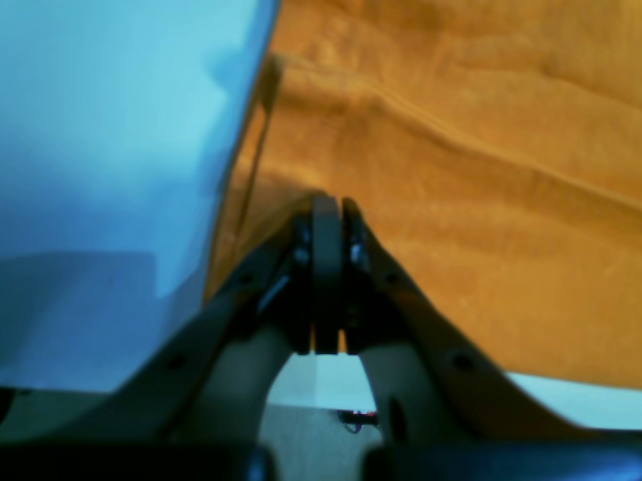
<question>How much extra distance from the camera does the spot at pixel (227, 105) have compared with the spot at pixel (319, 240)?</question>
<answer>by 2.9 centimeters</answer>
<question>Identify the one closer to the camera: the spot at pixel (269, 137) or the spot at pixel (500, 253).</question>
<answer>The spot at pixel (269, 137) is the nearer one.</answer>
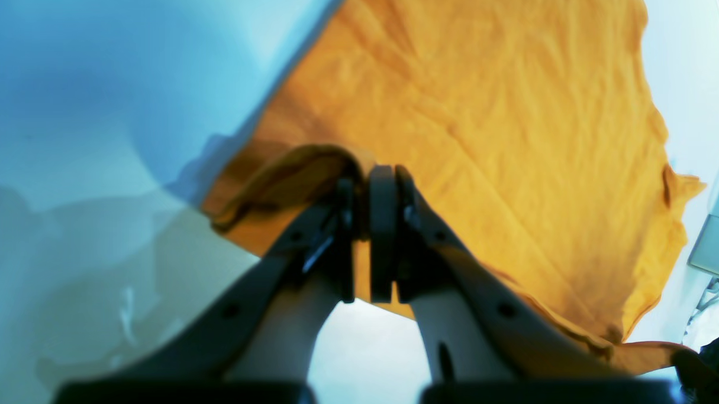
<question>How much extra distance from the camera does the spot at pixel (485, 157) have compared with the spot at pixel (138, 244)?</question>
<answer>by 7.7 centimeters</answer>
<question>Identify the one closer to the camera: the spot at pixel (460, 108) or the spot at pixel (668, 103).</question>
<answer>The spot at pixel (460, 108) is the nearer one.</answer>
